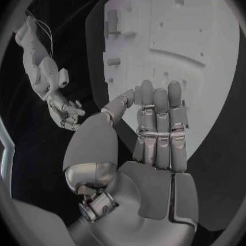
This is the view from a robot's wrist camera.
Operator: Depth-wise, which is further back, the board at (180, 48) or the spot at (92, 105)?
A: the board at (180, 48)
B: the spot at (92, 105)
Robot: B
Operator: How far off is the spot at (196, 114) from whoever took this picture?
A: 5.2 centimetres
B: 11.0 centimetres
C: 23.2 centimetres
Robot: B
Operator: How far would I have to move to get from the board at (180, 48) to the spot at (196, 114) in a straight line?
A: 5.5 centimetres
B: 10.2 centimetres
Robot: B
